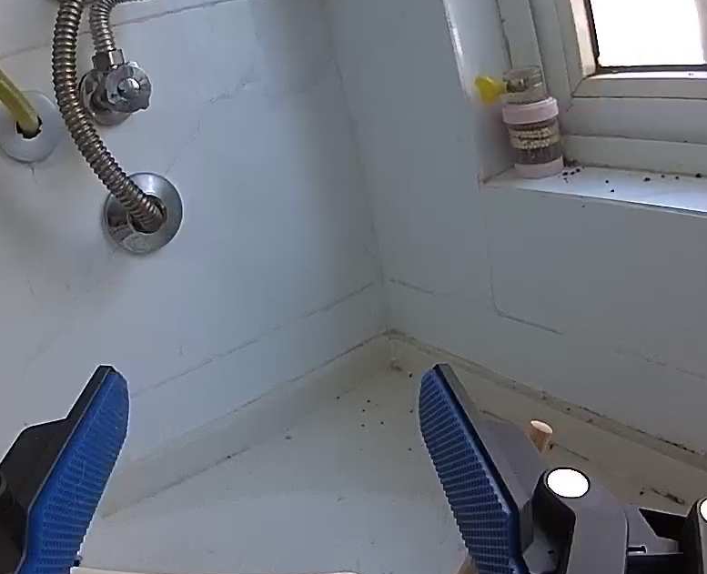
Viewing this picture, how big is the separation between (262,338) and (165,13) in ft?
1.007

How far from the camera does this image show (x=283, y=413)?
1.805 ft

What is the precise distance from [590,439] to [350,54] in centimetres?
39.7

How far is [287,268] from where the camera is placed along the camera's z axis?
0.525 metres

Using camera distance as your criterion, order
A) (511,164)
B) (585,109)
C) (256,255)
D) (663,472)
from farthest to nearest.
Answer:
(256,255)
(511,164)
(585,109)
(663,472)

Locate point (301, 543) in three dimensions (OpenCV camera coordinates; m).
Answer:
(-0.035, 0.202, 0.407)

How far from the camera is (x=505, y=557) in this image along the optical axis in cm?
7.3

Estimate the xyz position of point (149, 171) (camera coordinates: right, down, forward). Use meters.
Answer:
(-0.163, -0.093, 0.425)

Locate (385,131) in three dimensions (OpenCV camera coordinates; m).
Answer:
(0.031, -0.141, 0.499)

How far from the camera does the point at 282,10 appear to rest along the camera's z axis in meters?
0.458

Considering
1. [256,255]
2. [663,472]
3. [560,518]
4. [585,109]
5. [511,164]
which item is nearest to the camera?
[560,518]

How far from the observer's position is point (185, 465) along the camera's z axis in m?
0.497

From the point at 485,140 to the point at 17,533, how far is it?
1.377 feet

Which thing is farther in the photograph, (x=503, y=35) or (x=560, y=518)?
(x=503, y=35)

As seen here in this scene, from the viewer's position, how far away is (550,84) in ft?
1.366

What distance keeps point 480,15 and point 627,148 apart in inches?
6.08

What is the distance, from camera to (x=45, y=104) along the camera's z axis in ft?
1.173

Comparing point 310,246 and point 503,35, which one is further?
point 310,246

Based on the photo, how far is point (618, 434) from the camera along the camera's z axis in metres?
0.397

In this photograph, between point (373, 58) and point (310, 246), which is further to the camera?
point (310, 246)

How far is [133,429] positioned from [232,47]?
35.1cm

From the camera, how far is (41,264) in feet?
1.275

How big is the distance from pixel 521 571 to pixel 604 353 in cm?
36.9
